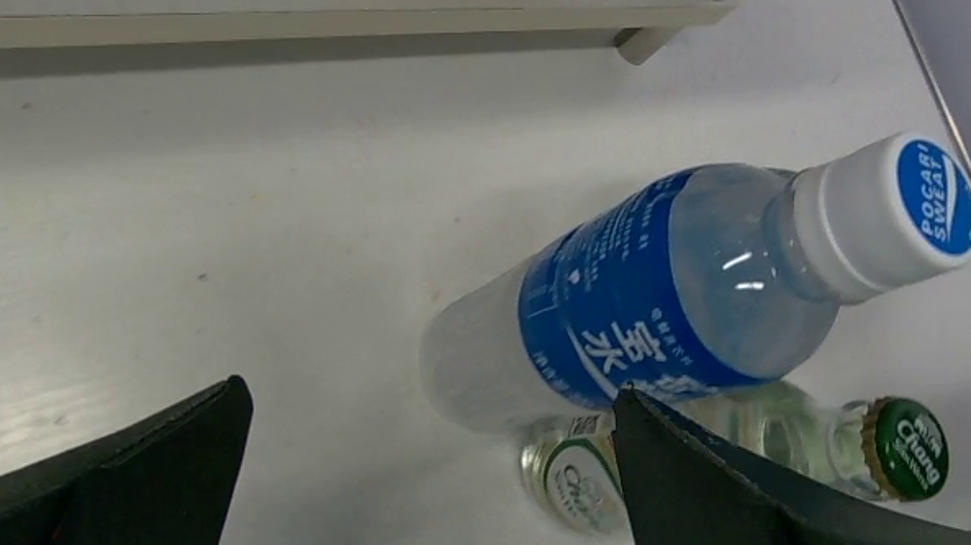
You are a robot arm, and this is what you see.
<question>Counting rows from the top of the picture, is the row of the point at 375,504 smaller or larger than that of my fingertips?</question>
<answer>larger</answer>
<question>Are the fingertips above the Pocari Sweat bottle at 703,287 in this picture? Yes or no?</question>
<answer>no</answer>
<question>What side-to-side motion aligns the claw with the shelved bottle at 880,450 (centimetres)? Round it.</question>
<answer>12cm right</answer>
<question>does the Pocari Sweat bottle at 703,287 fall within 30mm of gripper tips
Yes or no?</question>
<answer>no</answer>
